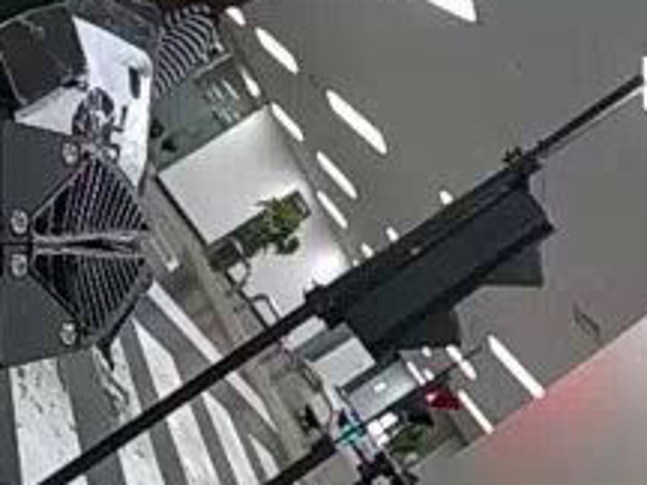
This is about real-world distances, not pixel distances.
Measure point (621, 408) to point (522, 417), straight line. Round it. Spell it out. Answer: thirty-three centimetres
Work out how far point (438, 336) is from the camera's viewpoint. Round it. Spell it out. Answer: two hundred eight centimetres
Depth estimate for point (411, 321), please. Round it. Spell it out. Answer: one hundred ninety-seven centimetres
Quick one: depth of point (522, 417)? Round it. Spell it out. Answer: two hundred twenty-seven centimetres
how far away is point (295, 154) from the camera in this shot
Round it. Spell it out. Answer: seven hundred fifty-four centimetres
the depth at point (516, 450)? Round it. Spell it out. Answer: two hundred twenty centimetres
I'm wondering how far point (438, 336) is from point (516, 450). Round it. Spell it out. Answer: fifty-two centimetres
Compute the depth of point (232, 160) in camera coordinates. Round it. Spell it out. Answer: seven hundred forty-eight centimetres
